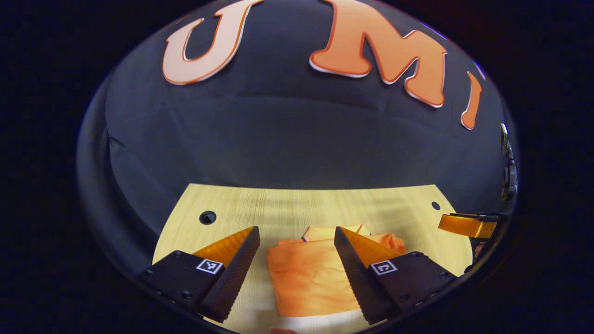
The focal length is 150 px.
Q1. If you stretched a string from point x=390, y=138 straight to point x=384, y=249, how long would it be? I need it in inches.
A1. Close to 14.6 in.

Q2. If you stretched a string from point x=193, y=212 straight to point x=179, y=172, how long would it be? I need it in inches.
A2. Close to 6.3 in.

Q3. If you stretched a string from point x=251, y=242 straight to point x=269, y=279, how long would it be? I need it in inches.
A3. Close to 9.5 in.

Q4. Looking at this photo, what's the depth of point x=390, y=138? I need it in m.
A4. I'd estimate 0.349 m.

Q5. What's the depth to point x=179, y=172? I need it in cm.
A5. About 39.2 cm.

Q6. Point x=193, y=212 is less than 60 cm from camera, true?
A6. yes

